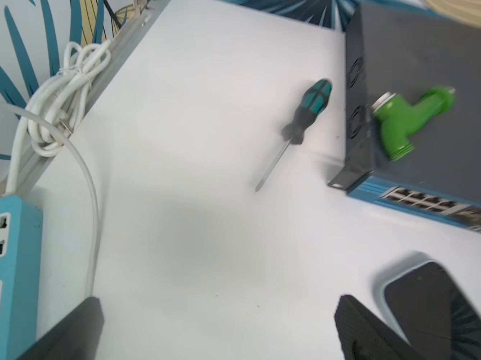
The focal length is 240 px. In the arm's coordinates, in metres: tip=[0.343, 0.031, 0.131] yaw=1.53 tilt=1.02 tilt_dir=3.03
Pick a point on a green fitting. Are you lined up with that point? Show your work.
Green fitting: pixel (400, 119)
Spot straight below the gripper: (203, 315)
Gap right in the picture ≈ 0.175 m
Gap up in the picture ≈ 0.145 m
Picture right, in the arm's axes = (cos(yaw), sin(yaw)) = (cos(1.53), sin(1.53)) = (0.041, 0.999)
Picture up, in the arm's axes = (-sin(yaw), cos(yaw)) = (-0.999, 0.041)
Move = gap right · picture right + gap up · picture up = 0.175 · (0.041, 0.999) + 0.145 · (-0.999, 0.041) = (-0.138, 0.181) m
Goal = tip + move = (0.343, 0.031) + (-0.138, 0.181) = (0.205, 0.212) m
Distance to move = √((-0.138)² + 0.181²) = 0.228 m
Lined up (within 0.02 m)? 0.228 ≥ 0.02, so no
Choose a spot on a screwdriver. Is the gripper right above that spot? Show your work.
Screwdriver: pixel (316, 98)
Spot straight below the gripper: (203, 315)
Gap right in the picture ≈ 0.123 m
Gap up in the picture ≈ 0.202 m
Picture right, in the arm's axes = (cos(yaw), sin(yaw)) = (cos(1.53), sin(1.53)) = (0.041, 0.999)
Picture up, in the arm's axes = (-sin(yaw), cos(yaw)) = (-0.999, 0.041)
Move = gap right · picture right + gap up · picture up = 0.123 · (0.041, 0.999) + 0.202 · (-0.999, 0.041) = (-0.197, 0.131) m
Goal = tip + move = (0.343, 0.031) + (-0.197, 0.131) = (0.146, 0.162) m
Distance to move = √((-0.197)² + 0.131²) = 0.237 m
Lined up (within 0.02 m)? 0.237 ≥ 0.02, so no
